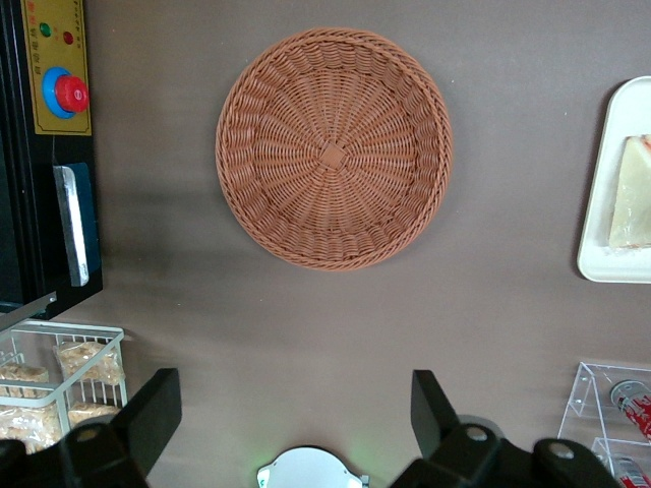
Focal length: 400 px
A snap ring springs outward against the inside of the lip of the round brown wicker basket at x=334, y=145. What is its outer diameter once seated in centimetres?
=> 27.5
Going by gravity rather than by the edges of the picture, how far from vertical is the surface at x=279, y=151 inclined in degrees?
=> 88
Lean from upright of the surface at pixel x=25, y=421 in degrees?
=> 84
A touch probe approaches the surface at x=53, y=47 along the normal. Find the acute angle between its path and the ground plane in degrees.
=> 1
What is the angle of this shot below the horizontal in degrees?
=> 72
